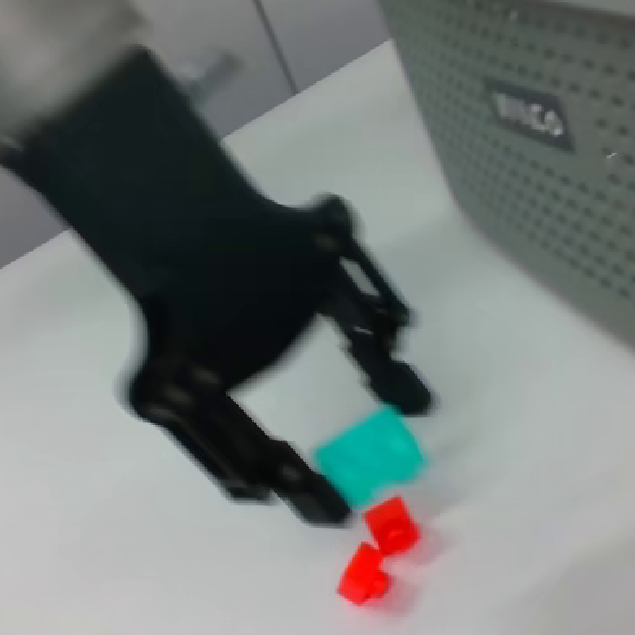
length the teal block @ (375, 456) please
Answer in a sentence.
It comes to about 0.032 m.
What depth would a depth sensor at the camera report for the red block @ (396, 533)? Tell me briefly.
Around 0.353 m.
Determine the physical width of the teal block @ (375, 456). Tell me briefly.
Best guess: 0.023 m.
Does the red block @ (396, 533) surpass 0.04 m in width?
no
Distance of the teal block @ (375, 456) from the lens? Tell me briefly.
Depth: 0.342 m.
